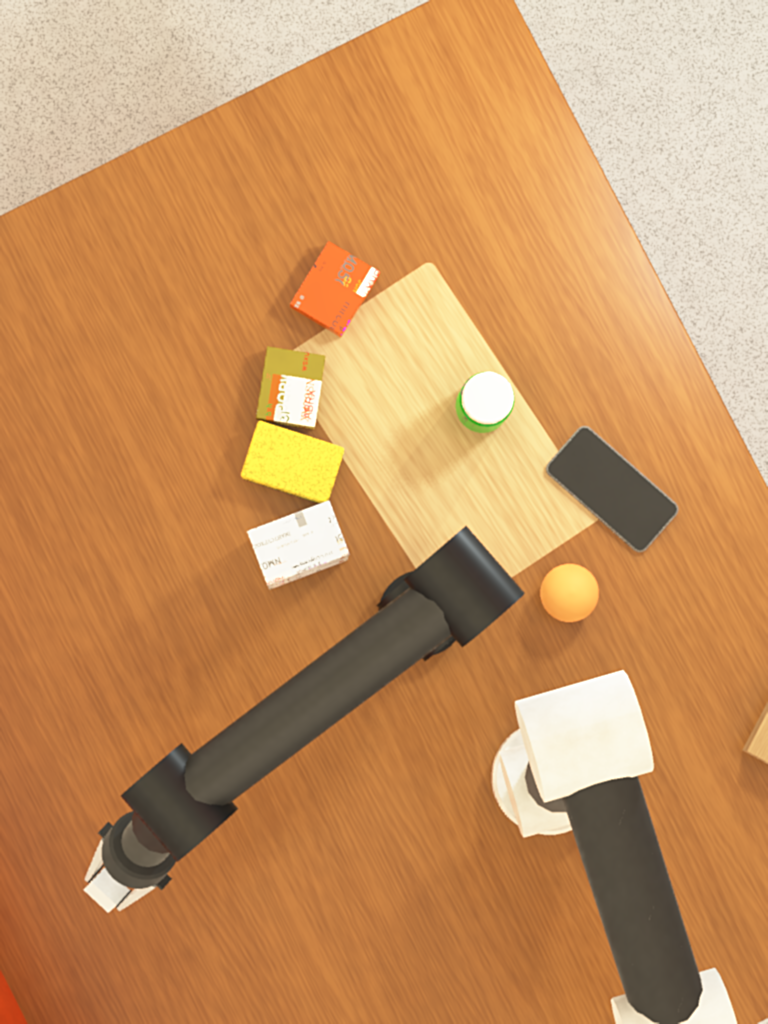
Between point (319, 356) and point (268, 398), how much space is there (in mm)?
76

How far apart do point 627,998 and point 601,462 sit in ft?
2.436

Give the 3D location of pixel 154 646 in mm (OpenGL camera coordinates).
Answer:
(-265, -155, -3217)

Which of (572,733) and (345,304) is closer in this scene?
(572,733)

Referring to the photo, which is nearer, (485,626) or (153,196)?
(485,626)

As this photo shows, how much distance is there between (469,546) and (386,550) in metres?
0.708

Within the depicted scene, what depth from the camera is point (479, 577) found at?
2519 millimetres

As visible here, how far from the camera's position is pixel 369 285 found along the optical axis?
10.570ft

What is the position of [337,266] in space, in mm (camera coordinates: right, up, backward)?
(-54, 284, -3222)

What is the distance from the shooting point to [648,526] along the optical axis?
323.3 cm

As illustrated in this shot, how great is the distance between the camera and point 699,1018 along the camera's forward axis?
2.698 metres

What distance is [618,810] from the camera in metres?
2.612

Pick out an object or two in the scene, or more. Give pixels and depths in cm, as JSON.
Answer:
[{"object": "jar", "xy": [484, 402], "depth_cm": 313.9}, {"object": "box", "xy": [290, 387], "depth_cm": 321.3}]

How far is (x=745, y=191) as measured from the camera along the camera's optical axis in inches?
159.28

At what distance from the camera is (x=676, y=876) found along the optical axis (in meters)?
3.218

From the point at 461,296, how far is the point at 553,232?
132mm

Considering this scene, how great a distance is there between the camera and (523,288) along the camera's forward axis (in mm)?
3254

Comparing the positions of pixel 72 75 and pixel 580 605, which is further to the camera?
pixel 72 75
